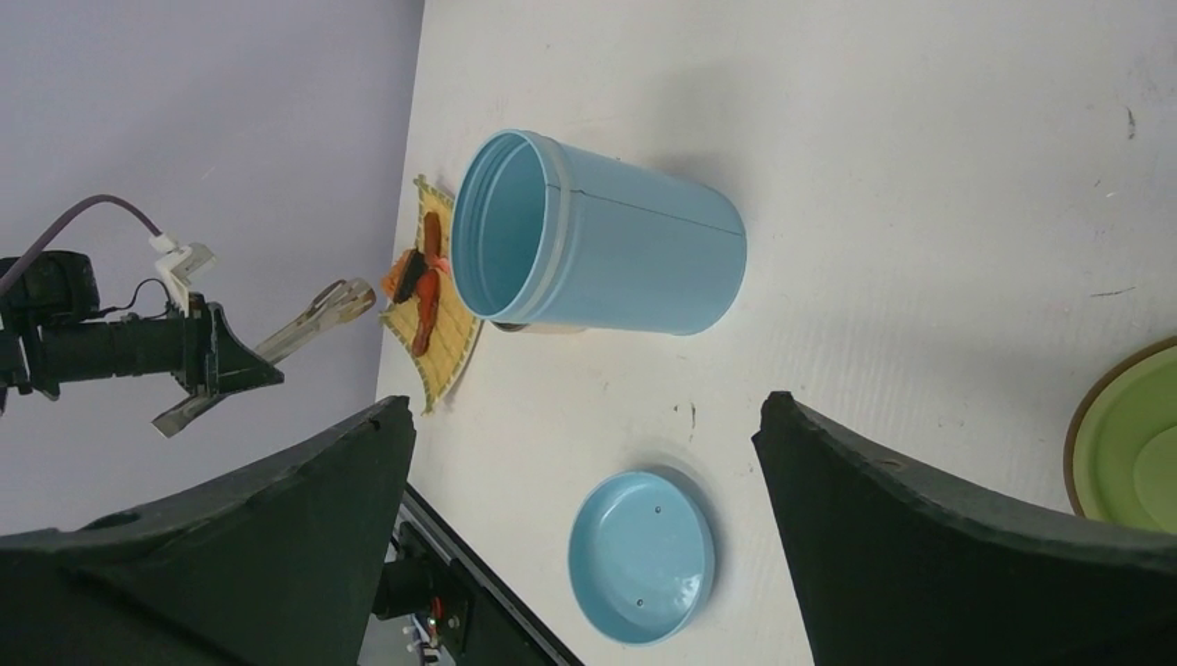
The physical length of the blue cylinder comes to roughly 185 mm.
From the image, the width of the blue cylinder is estimated at 98 mm.
distance from the green lid at (1131, 451) to the blue cylinder at (612, 236) is roughly 234 mm
